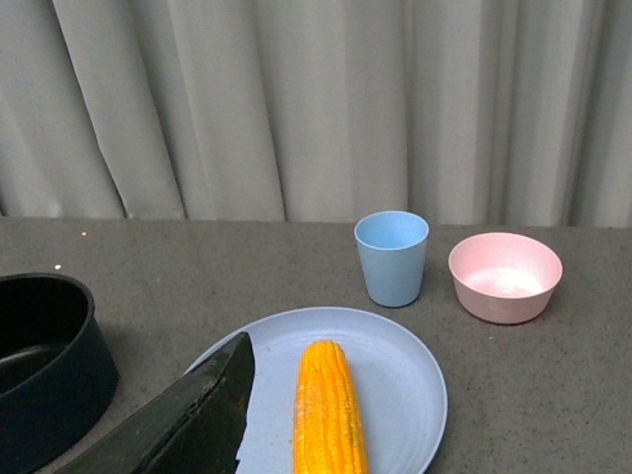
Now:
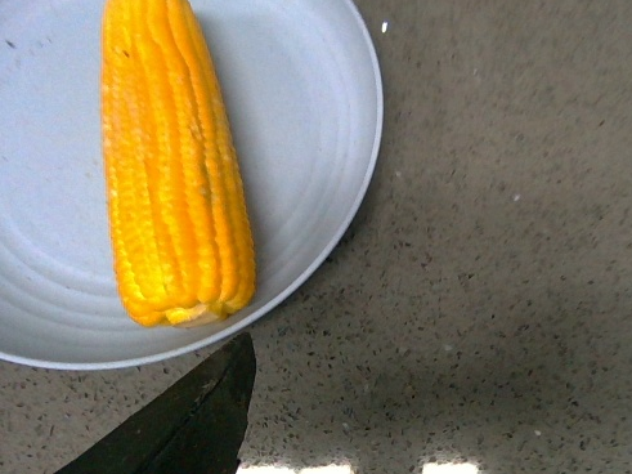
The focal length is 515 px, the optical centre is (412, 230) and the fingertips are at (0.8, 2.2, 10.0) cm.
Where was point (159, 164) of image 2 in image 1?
[328, 421]
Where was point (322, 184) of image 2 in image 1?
[409, 453]
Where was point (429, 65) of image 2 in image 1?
[474, 389]
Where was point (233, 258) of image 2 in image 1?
out of view
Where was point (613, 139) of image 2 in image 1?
[596, 432]
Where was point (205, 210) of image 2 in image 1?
[350, 446]
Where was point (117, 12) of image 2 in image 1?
[312, 353]
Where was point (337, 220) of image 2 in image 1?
[418, 469]
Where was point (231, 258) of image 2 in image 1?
out of view
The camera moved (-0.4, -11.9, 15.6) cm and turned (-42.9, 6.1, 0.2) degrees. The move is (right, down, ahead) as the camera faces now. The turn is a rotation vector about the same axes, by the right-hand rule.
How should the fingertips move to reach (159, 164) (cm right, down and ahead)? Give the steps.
Same point in image 1: (328, 421)
Lens distortion: small
Corrected for the turn = (328, 421) rotated by (42.9, -6.1, -0.2) degrees = (266, 16)
Shift in y = 16 − 164 = -148 px
Pixels from centre = 16 − 230 = -214 px
Depth = (focal length × move down − pixels from centre × move ahead) ÷ shift = (515 × (-11.9) − (-214) × 15.6) ÷ (-148) = (-6128.5 − (-3338.4)) ÷ (-148) = -2790.1 ÷ (-148) = 18.9 cm
Right of the camera = (x − centre x) × depth ÷ focal length = (159 − 412) × 18.9 ÷ 515 = -9.3 cm
Down from the camera = (y − centre y) × depth ÷ focal length = (164 − 230) × 18.9 ÷ 515 = -2.4 cm
From the fingertips = (right, down, depth) − fingertips = (-9.3, -2.4, 18.9) − (0.8, 2.2, 10.0) = (-10.1, -4.6, 8.9) cm
Is that point where the fingertips would close? no
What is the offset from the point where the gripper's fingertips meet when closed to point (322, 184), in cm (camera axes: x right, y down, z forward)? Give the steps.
Same point in image 1: (409, 453)
Lens distortion: small
Corrected for the turn = (409, 453) rotated by (42.9, -6.1, -0.2) degrees = (352, 48)
Shift in y = 48 − 184 = -136 px
Pixels from centre = 48 − 230 = -182 px
Depth = (focal length × move down − pixels from centre × move ahead) ÷ shift = (515 × (-11.9) − (-182) × 15.6) ÷ (-136) = (-6128.5 − (-2839.2)) ÷ (-136) = -3289.3 ÷ (-136) = 24.2 cm
Right of the camera = (x − centre x) × depth ÷ focal length = (322 − 412) × 24.2 ÷ 515 = -4.2 cm
Down from the camera = (y − centre y) × depth ÷ focal length = (184 − 230) × 24.2 ÷ 515 = -2.2 cm
From the fingertips = (right, down, depth) − fingertips = (-4.2, -2.2, 24.2) − (0.8, 2.2, 10.0) = (-5.0, -4.4, 14.2) cm
Is that point where the fingertips would close? no
